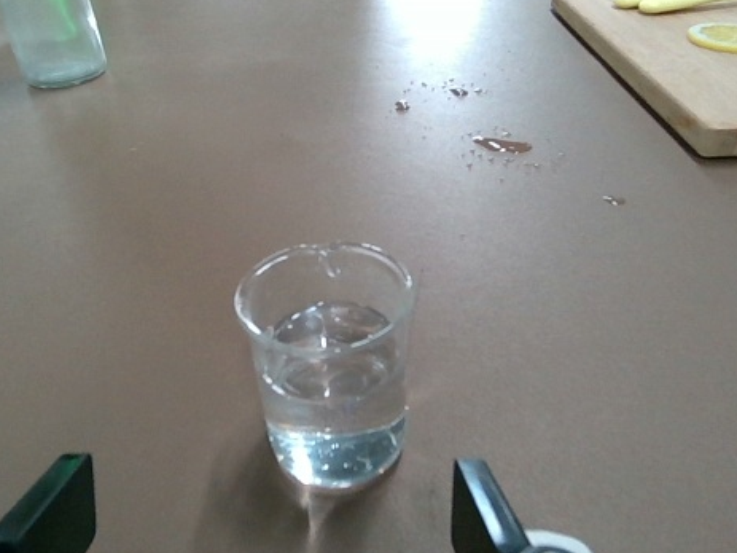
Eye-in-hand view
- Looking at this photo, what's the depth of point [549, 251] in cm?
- 28.1 cm
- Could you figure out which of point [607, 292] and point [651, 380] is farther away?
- point [607, 292]
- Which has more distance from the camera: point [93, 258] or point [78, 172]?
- point [78, 172]
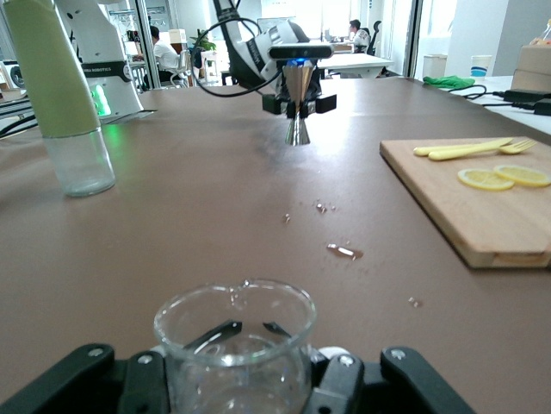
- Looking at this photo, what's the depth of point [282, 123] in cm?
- 78.2 cm
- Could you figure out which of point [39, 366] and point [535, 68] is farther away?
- point [535, 68]
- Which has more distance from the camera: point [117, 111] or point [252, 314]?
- point [117, 111]
